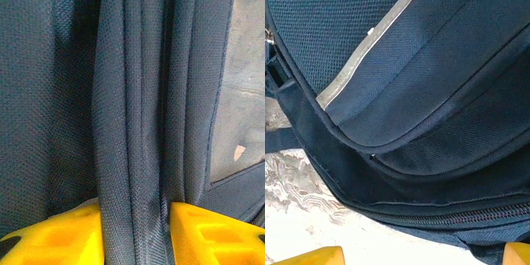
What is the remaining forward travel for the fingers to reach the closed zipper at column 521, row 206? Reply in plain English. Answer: Close to 27 millimetres.
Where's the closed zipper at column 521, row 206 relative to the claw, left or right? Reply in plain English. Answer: The answer is right.
